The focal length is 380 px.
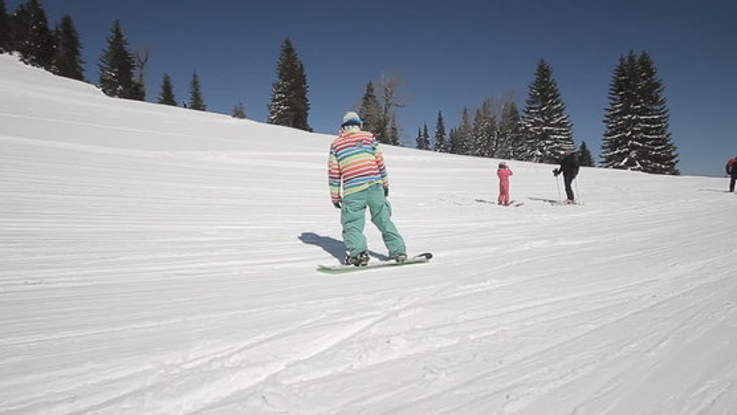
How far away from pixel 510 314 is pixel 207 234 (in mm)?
4747

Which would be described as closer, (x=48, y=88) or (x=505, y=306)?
(x=505, y=306)

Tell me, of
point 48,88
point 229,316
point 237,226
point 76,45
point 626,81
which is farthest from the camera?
point 76,45

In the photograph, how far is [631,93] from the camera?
143ft

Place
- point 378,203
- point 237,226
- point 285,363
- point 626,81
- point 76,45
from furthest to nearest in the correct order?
1. point 76,45
2. point 626,81
3. point 237,226
4. point 378,203
5. point 285,363

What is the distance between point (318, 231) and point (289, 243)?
49.3 inches

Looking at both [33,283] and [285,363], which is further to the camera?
[33,283]

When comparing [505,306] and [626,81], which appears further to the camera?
[626,81]

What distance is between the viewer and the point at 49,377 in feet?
5.68

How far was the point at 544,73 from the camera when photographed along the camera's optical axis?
51554 mm

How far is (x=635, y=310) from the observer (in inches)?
107

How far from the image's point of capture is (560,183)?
18.7 metres

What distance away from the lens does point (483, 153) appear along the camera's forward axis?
71344mm

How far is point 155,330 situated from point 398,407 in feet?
5.24

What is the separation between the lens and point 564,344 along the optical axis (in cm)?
219

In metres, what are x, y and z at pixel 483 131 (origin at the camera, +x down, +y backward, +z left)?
(-14.49, -73.12, -21.80)

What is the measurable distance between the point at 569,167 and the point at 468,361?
12.4 m

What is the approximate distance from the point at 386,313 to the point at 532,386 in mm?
1043

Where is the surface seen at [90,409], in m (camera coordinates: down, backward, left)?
(0.81, -1.49, 1.11)

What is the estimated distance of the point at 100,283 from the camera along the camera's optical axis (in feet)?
10.9

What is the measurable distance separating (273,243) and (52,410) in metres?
4.08

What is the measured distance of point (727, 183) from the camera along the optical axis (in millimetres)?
21739

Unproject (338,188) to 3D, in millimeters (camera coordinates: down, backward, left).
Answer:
(-220, -4449, 358)
